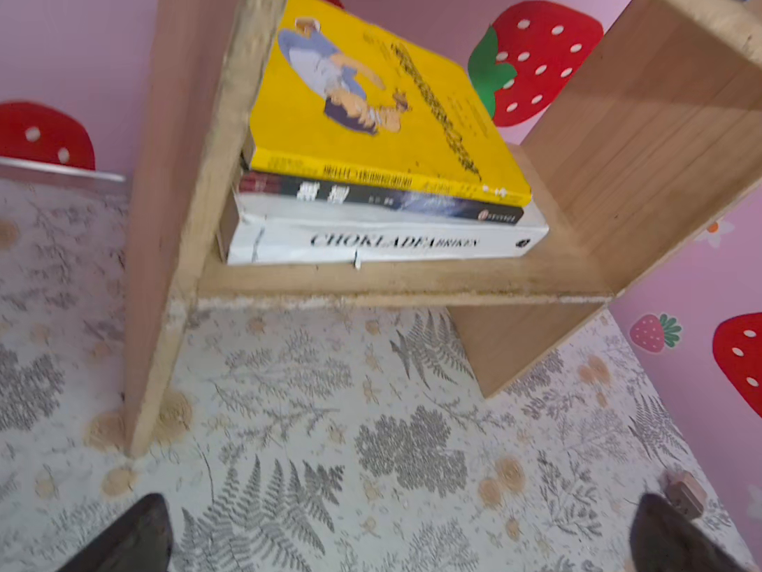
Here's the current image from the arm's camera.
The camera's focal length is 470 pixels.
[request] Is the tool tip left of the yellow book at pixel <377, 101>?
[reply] No
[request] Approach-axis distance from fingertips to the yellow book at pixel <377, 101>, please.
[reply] Around 254 millimeters
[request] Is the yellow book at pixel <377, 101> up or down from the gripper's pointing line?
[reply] Up
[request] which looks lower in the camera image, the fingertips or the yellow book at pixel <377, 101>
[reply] The fingertips
